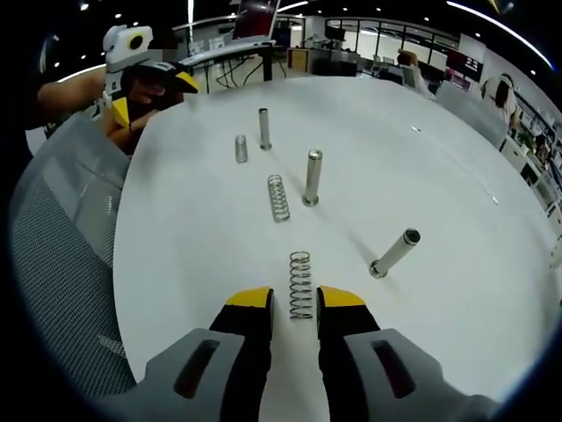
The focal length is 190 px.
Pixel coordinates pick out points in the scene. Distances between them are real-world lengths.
1. how far apart the point at <283, 164> and the point at <261, 105>
About 23.8 centimetres
2. Of the point at <219, 210> and the point at <261, 105>, which sits deeper in the scene?
The point at <261, 105>
3. Say whether the point at <406, 214> sits closer to the lens than the point at <283, 164> does. True or false?
True
